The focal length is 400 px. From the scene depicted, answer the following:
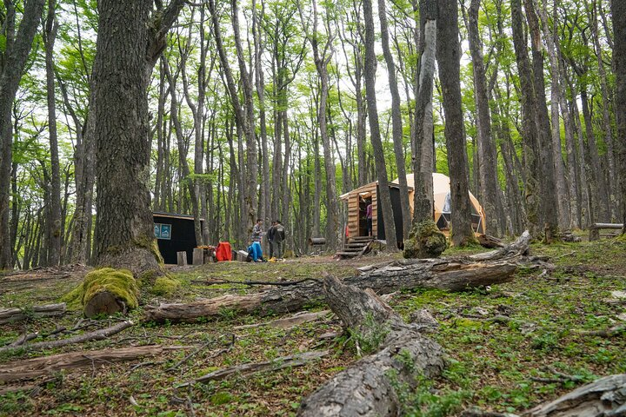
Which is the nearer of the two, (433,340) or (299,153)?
(433,340)

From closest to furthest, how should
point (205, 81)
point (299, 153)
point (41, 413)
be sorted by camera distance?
point (41, 413) < point (205, 81) < point (299, 153)

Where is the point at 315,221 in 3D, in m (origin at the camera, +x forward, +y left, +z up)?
(25.34, -0.14, -0.79)

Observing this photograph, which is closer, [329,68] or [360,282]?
[360,282]

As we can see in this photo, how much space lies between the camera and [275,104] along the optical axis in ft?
69.3

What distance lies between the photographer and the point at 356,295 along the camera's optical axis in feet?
11.5

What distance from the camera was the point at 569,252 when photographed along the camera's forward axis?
8422mm

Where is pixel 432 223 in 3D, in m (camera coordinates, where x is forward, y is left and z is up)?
(7.62, -2.26, -0.29)

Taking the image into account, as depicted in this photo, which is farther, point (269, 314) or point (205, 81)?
point (205, 81)

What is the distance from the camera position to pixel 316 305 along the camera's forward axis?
183 inches

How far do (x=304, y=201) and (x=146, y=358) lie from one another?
33.3 m

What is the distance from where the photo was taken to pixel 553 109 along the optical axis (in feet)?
52.8

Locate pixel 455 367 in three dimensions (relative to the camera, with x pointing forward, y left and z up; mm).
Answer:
(2555, -900, -1004)

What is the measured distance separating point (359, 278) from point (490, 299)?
153cm

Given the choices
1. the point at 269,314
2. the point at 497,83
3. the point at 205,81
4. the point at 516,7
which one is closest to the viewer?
the point at 269,314

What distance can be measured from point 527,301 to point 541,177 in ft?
22.5

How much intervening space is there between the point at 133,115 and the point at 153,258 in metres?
2.14

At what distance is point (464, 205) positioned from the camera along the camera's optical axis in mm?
9305

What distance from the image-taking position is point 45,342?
364 cm

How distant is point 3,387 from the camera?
107 inches

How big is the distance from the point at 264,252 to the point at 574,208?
14114 millimetres

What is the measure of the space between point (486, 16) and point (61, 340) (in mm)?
20933

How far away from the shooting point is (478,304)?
14.0 feet
